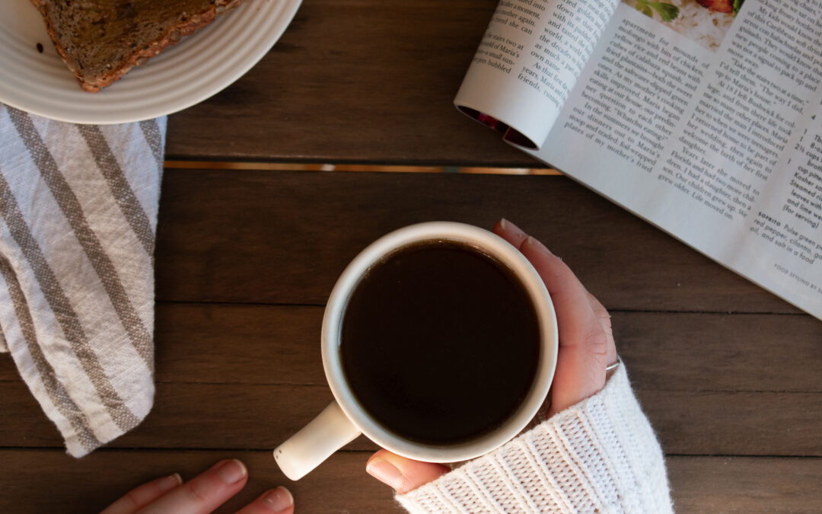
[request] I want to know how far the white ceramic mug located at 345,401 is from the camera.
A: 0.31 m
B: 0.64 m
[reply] A
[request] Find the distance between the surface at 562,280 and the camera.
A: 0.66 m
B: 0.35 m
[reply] B
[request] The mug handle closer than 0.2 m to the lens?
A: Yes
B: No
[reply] B
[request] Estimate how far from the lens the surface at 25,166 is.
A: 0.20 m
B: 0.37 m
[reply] B
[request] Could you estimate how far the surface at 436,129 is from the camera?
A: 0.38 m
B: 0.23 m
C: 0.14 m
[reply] A
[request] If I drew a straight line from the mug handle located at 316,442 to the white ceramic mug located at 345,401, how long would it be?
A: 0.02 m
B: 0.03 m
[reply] A
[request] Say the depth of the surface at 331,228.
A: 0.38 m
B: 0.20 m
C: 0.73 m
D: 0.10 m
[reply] A
